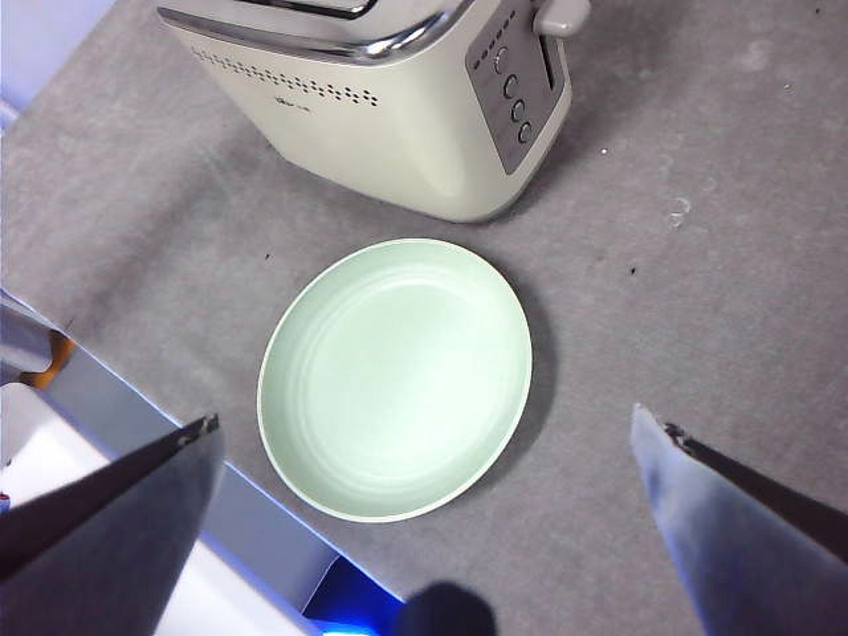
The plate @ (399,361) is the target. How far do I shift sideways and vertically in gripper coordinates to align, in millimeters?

Left 24 millimeters; down 111 millimeters

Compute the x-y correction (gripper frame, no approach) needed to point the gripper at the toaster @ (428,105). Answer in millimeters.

Left 3 millimeters; up 62 millimeters

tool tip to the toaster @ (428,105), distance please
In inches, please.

9.4 inches

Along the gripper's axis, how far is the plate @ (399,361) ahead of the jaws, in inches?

10.6 inches

